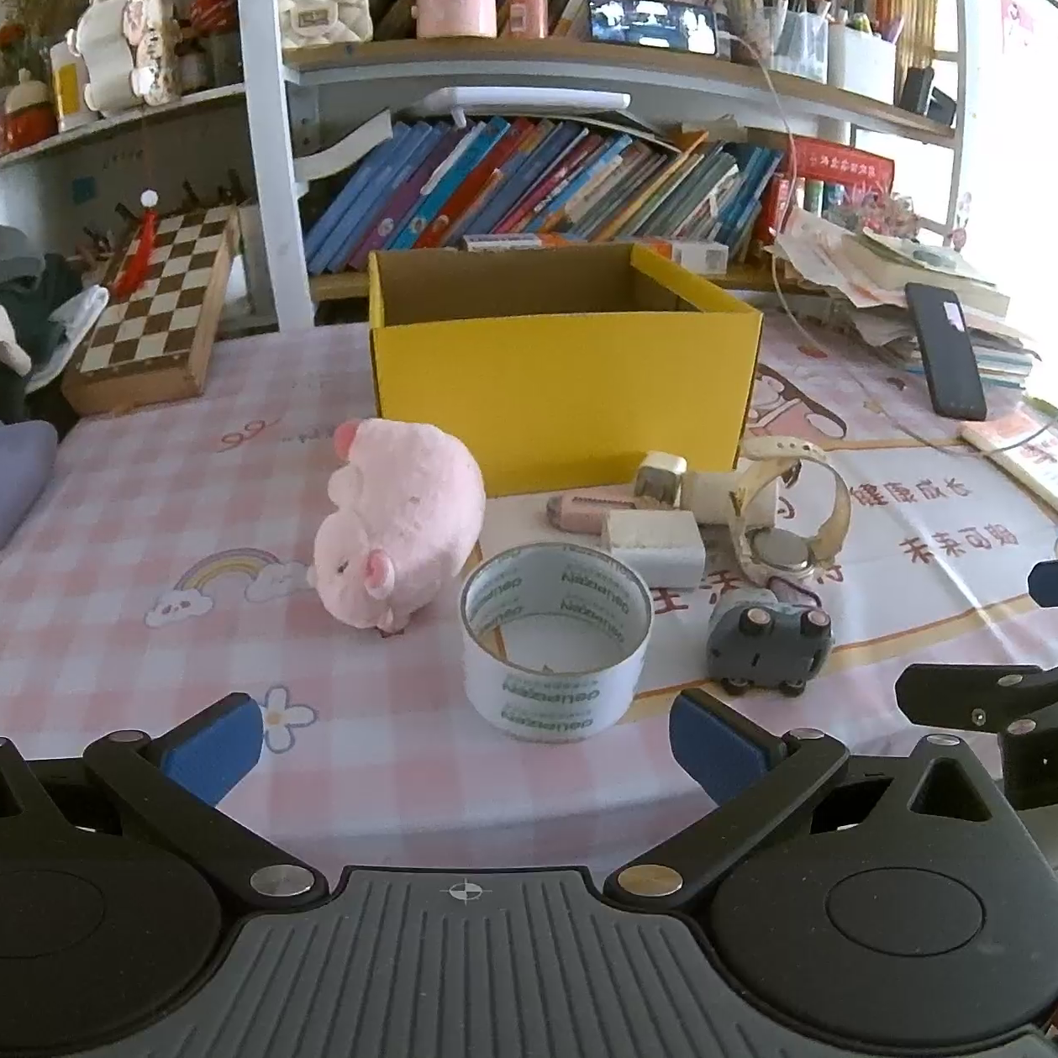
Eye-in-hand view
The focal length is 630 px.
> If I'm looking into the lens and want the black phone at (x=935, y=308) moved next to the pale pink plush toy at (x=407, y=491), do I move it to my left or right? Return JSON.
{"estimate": "right"}
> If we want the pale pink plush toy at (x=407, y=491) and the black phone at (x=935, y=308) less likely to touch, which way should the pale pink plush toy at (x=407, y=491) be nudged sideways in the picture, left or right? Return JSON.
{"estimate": "left"}
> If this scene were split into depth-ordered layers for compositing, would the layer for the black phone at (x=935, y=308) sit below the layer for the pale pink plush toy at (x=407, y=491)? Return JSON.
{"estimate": "yes"}
